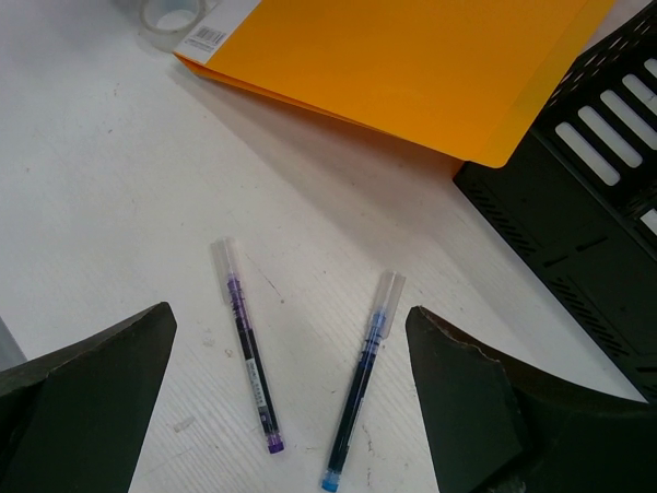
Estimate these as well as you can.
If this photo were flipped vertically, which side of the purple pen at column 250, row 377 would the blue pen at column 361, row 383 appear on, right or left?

right

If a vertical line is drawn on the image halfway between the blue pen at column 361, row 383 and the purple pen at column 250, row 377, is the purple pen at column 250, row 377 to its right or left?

left

